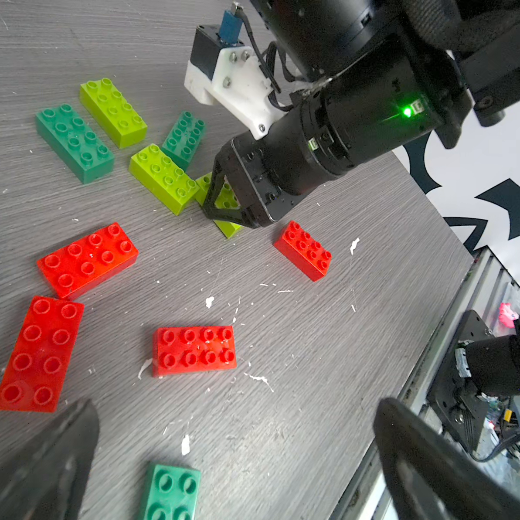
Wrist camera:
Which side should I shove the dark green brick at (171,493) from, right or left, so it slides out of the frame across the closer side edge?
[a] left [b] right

b

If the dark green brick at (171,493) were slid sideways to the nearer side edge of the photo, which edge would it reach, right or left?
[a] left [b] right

a

